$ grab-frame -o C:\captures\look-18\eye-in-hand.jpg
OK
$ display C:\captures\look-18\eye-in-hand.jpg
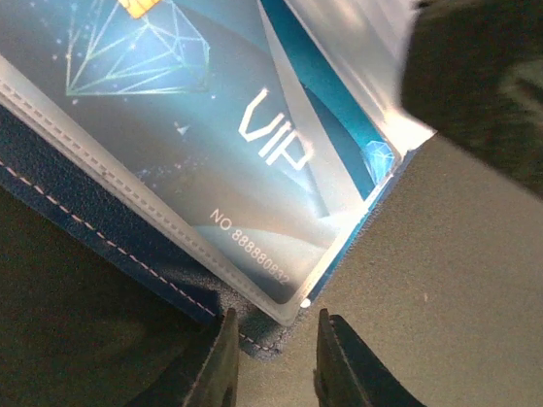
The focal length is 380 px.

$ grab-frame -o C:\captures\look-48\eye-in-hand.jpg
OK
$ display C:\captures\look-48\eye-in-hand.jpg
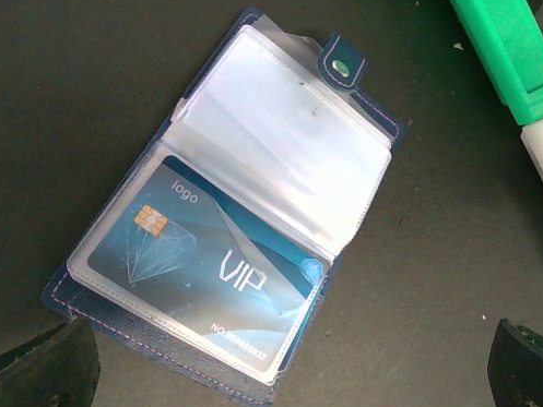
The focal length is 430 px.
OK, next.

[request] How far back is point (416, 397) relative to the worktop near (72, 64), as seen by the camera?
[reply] Around 1.5 inches
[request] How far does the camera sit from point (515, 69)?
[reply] Around 8.7 inches
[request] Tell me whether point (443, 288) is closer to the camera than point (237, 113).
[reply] No
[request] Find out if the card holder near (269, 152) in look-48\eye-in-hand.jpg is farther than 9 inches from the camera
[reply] No
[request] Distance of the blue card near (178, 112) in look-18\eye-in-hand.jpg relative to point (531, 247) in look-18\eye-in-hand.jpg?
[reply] Around 6.1 inches
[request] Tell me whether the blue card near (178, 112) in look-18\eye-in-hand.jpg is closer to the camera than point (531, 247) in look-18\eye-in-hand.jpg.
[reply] Yes
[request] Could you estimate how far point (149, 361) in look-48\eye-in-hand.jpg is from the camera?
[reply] Around 6.9 inches
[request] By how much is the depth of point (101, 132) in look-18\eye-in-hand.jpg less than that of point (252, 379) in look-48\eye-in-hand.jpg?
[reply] 4.3 inches
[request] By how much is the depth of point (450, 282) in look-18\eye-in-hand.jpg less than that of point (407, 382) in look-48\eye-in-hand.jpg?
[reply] 3.0 inches
